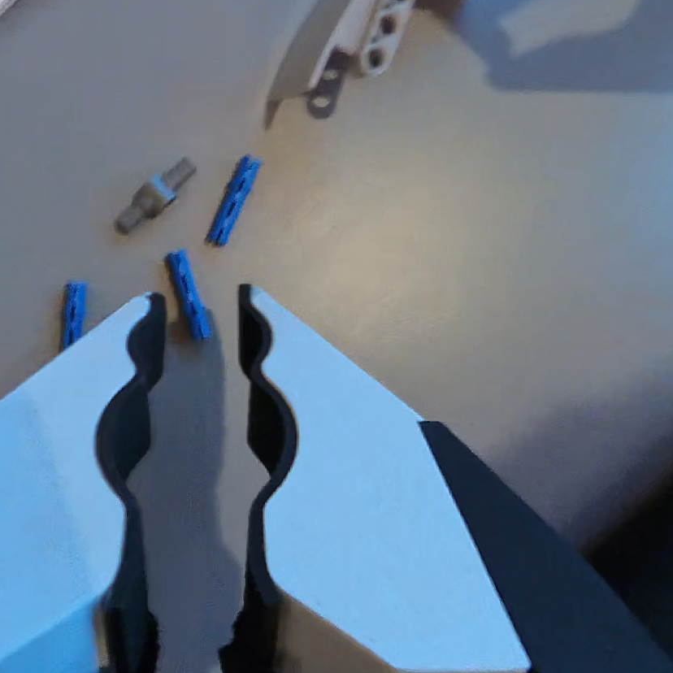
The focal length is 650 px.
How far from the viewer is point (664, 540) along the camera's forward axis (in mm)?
188

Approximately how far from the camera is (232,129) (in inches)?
6.90

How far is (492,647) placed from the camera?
6.9 centimetres

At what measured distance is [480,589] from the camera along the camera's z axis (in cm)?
7.5

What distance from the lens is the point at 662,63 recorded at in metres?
0.209

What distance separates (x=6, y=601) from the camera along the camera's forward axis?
0.208 ft

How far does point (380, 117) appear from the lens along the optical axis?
0.186 m
